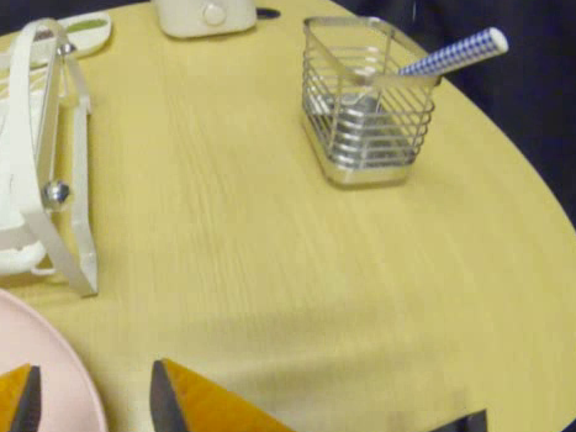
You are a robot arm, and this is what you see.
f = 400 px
Question: I'm checking: the point at (x=205, y=119) further than 10 cm from the camera? Answer yes or no.
Answer: Yes

Question: Give the depth of the point at (x=390, y=333) relative to the camera.
Answer: Roughly 22.8 cm

Question: Which is the more faraway one, the point at (x=275, y=204) or the point at (x=167, y=327)?
Answer: The point at (x=275, y=204)

